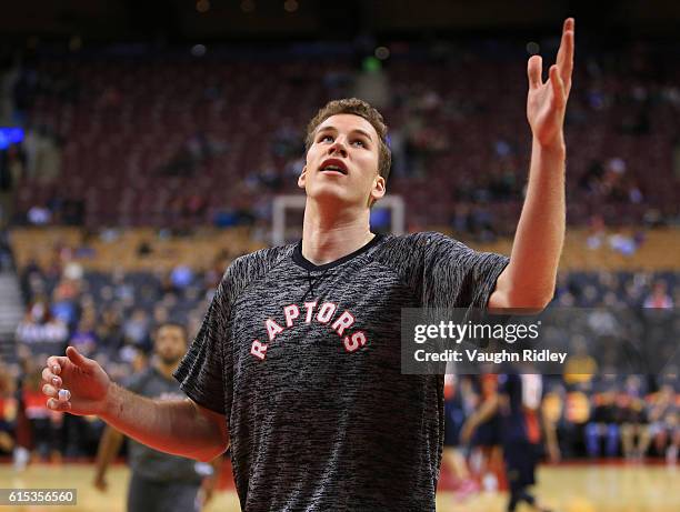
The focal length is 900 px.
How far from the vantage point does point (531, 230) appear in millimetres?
1806

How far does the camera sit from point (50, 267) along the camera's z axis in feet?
61.9

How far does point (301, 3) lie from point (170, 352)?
1960 cm

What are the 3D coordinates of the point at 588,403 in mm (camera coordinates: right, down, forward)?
(3792, 2256, 13789)

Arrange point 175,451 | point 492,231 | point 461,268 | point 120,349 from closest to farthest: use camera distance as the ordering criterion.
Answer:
point 461,268 → point 175,451 → point 120,349 → point 492,231

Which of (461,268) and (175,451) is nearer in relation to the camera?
(461,268)

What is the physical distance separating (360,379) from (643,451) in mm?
13489

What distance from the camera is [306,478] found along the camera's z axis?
83.0 inches

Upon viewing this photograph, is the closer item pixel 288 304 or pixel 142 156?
pixel 288 304

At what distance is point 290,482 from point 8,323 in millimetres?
18424

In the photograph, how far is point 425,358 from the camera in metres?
2.15

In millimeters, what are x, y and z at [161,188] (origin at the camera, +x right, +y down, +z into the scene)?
(-4338, -1649, 21969)

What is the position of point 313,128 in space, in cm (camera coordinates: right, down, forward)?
(-7, -36, 256)

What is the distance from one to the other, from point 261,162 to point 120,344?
8.00 m

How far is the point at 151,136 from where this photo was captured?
23.7m

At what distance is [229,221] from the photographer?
1994 cm

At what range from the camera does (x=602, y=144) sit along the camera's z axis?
73.3ft

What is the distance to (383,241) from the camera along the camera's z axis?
2.35 metres

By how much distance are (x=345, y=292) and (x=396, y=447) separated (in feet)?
1.29

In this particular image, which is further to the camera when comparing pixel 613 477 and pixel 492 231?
pixel 492 231

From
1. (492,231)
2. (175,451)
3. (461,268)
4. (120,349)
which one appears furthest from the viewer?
(492,231)

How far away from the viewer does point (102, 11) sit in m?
24.5

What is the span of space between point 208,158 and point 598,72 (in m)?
10.7
